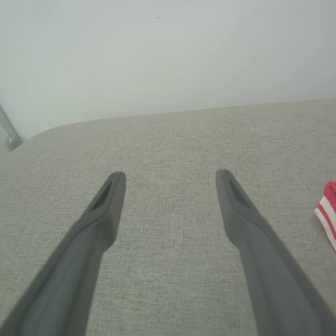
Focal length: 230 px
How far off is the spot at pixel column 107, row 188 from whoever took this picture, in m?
0.098
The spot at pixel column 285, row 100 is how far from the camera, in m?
0.582
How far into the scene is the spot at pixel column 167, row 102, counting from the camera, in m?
0.646
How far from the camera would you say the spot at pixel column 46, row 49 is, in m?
0.618
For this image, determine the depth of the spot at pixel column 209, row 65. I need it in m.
0.564
